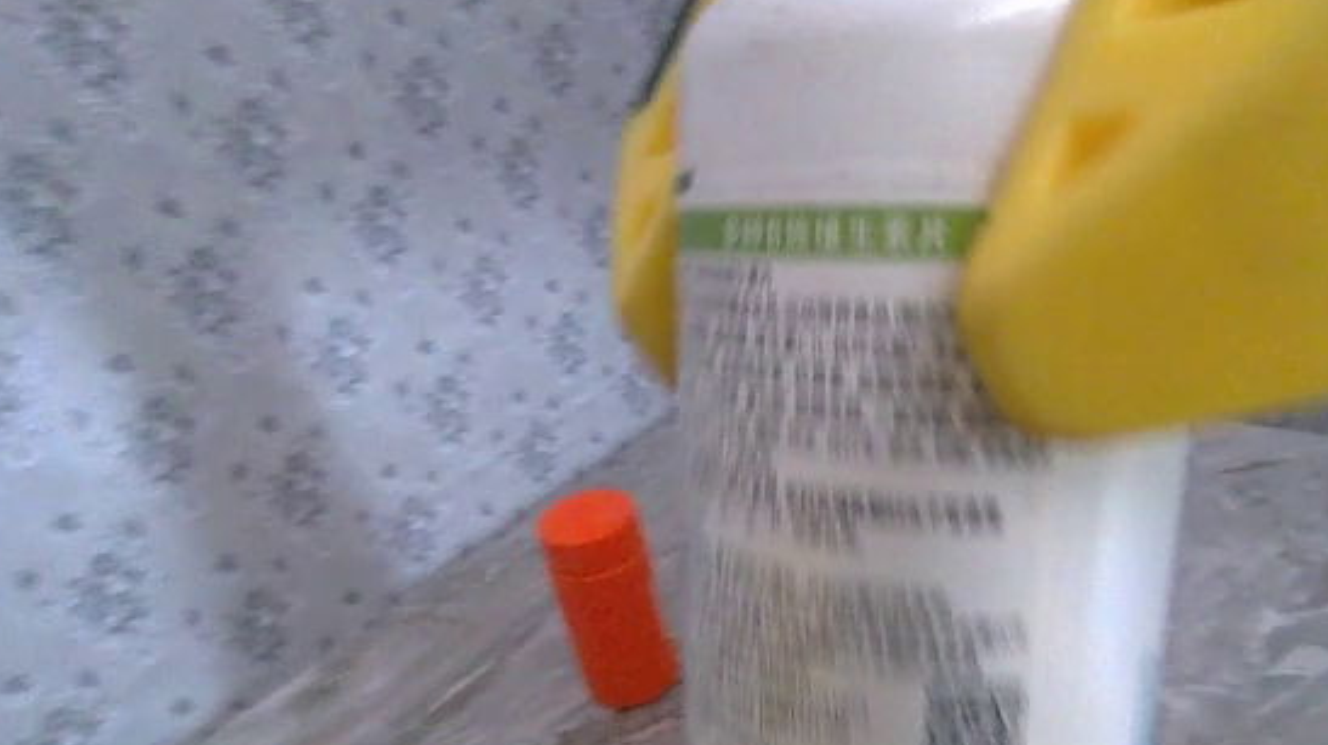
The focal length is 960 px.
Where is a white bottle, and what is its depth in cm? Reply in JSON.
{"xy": [923, 637], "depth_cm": 8.0}
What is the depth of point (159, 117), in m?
0.495
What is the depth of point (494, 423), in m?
0.696
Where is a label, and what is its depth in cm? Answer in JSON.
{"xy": [860, 658], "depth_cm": 8.3}
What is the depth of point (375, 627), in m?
0.623
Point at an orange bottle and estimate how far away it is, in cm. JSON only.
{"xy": [588, 532], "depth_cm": 46.3}
